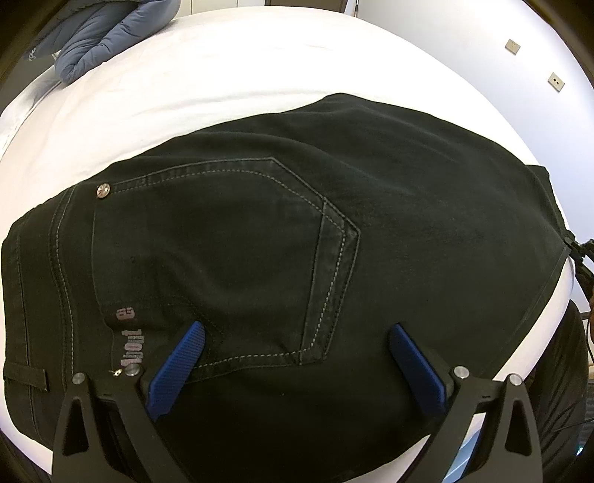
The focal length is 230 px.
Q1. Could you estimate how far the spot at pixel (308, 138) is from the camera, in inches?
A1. 5.6 inches.

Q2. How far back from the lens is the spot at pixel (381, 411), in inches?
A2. 3.7 inches.

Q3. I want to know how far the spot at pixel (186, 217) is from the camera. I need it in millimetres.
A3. 118 millimetres.

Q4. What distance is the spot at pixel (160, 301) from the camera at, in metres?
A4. 0.104 metres.

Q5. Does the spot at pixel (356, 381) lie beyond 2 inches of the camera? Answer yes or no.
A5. Yes.

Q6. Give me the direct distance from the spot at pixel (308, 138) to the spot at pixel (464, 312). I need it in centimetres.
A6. 15.6 centimetres.

